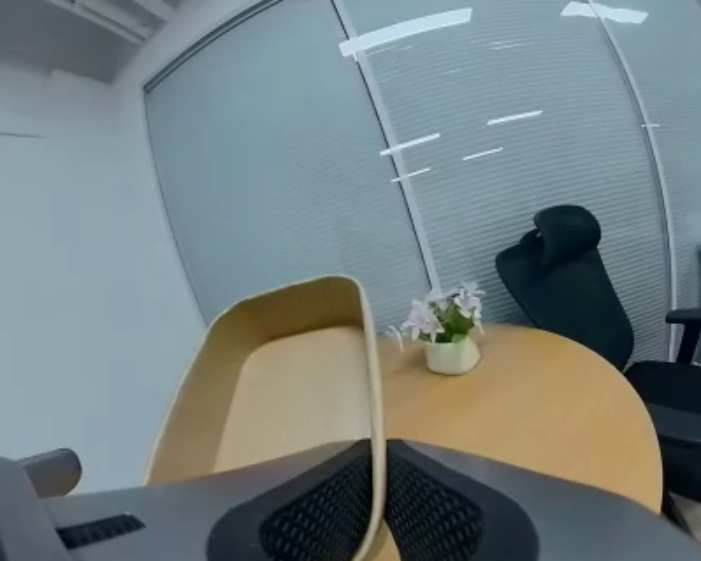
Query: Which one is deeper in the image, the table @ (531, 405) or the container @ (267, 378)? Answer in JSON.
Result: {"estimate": "table"}
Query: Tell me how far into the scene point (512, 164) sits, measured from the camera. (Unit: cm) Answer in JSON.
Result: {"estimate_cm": 81.9}
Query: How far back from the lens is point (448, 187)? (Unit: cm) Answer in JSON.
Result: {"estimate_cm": 88.6}
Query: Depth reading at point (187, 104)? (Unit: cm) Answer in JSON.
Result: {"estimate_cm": 105.8}
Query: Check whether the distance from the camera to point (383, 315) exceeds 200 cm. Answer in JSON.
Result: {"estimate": false}
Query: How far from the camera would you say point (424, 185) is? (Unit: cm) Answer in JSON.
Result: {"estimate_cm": 90.5}
